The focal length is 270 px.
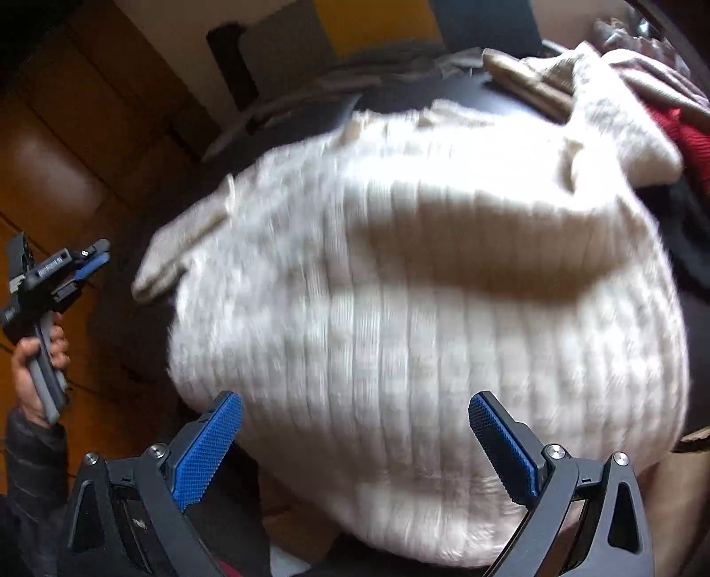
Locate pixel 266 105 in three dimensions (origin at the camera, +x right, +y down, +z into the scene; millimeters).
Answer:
(-344, -807, 818)

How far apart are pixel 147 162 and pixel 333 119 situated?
1.076 m

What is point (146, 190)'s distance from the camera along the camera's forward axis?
0.873 metres

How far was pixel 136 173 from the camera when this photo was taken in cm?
80.9

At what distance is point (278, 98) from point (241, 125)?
0.236 metres

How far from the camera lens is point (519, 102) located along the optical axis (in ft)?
0.813

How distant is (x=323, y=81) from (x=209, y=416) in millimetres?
994

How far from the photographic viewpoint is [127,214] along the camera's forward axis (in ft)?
2.615

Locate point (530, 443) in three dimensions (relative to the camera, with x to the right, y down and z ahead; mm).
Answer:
(57, 42, 67)

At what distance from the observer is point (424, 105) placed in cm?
31.2

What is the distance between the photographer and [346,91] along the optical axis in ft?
2.016

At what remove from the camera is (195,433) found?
0.252 feet

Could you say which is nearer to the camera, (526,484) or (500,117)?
(526,484)

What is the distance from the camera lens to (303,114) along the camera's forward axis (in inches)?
18.05

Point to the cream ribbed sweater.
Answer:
[421, 288]

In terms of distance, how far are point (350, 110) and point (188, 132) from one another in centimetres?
124.3

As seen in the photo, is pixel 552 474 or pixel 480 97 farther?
pixel 480 97

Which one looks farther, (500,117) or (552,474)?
(500,117)
